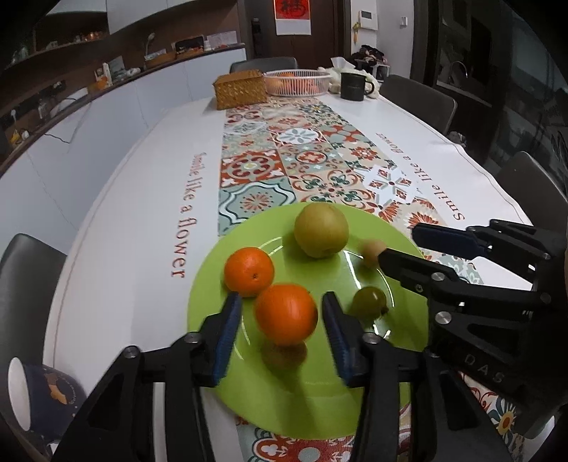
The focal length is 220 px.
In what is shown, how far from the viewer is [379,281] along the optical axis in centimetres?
18.6

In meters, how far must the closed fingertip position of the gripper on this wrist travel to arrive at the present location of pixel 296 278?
0.067

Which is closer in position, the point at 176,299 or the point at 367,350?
the point at 367,350

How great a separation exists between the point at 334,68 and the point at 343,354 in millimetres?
944

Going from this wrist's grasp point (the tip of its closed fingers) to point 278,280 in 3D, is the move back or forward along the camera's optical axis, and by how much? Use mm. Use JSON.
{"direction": "forward", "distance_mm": 65}

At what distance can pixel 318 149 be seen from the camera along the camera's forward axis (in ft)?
1.174

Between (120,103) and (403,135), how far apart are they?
1589 mm

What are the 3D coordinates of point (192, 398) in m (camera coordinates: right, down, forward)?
(-0.025, 0.044, 0.046)

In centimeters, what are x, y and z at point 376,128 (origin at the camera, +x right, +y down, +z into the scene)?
(22.1, -26.2, 42.6)

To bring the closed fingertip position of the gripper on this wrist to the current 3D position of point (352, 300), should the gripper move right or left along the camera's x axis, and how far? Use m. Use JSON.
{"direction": "right", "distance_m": 0.058}

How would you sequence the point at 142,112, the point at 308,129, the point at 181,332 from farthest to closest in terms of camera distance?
the point at 142,112
the point at 308,129
the point at 181,332

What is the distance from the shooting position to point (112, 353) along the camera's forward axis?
15.2 centimetres

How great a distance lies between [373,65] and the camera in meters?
1.273

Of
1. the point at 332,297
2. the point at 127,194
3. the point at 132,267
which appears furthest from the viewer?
the point at 127,194

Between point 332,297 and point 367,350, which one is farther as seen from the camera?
point 332,297

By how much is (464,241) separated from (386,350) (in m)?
0.094

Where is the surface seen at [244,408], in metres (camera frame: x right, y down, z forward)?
(-0.025, 0.114, 0.116)

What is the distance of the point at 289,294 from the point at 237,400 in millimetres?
91

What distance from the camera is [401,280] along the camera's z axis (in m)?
0.111

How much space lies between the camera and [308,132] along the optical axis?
40.4 centimetres

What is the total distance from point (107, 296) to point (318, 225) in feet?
0.830

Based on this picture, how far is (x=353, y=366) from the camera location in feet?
0.214

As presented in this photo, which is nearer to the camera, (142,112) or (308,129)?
(308,129)

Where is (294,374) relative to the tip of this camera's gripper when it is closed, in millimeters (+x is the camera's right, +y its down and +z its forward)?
(10, 65, 12)

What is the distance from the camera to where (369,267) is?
18.9 centimetres

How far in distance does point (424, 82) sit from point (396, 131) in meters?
1.492

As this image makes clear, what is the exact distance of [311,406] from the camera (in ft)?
0.392
